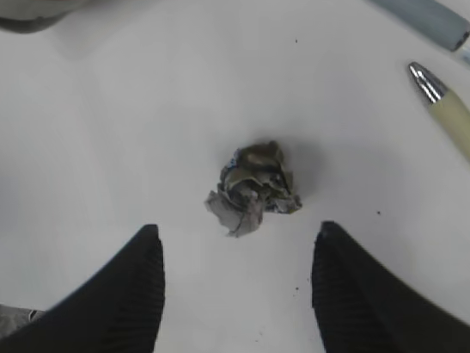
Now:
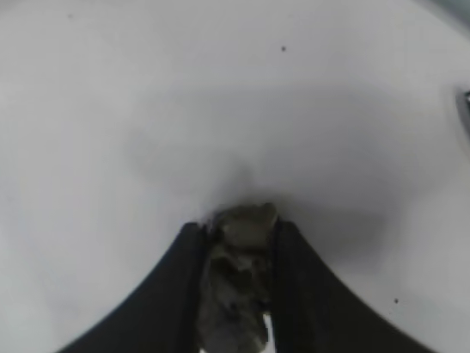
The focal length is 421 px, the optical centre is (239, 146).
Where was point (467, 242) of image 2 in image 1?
[422, 168]
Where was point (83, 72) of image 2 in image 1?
[170, 60]
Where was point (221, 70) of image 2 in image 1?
[256, 56]
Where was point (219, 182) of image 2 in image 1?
[255, 131]
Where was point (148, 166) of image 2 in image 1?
[208, 121]
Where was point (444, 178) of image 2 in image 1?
[402, 123]
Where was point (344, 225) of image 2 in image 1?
[338, 158]
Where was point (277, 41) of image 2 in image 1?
[291, 37]
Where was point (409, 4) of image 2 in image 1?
[371, 11]
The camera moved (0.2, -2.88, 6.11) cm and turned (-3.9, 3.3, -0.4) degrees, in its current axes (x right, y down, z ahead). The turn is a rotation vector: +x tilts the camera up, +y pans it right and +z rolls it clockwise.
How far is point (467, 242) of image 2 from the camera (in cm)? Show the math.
Match in image 1: (422, 168)
Lens distortion: small
With the camera's turn undone = (422, 168) rotated by (3.9, -3.3, 0.4) degrees = (394, 140)
Disparity in y = 140 - 242 = -102 px
Pixels from centre = 140 - 146 = -6 px
Depth = (focal length * move down - pixels from centre * move ahead) / disparity = (421 * (-2.88) - (-6) * 6.11) / (-102) = (-1212.48 - (-36.66)) / (-102) = -1175.82 / (-102) = 11.5 cm
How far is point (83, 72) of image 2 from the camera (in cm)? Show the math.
Match in image 1: (170, 60)
Lens distortion: small
With the camera's turn undone = (170, 60) rotated by (3.9, -3.3, 0.4) degrees = (144, 28)
Disparity in x = 144 - 83 = 61 px
Pixels from centre = 144 - 239 = -95 px
Depth = (focal length * move right - pixels from centre * move ahead) / disparity = (421 * 0.2 - (-95) * 6.11) / 61 = (84.2 - (-580.45)) / 61 = 664.65 / 61 = 10.9 cm
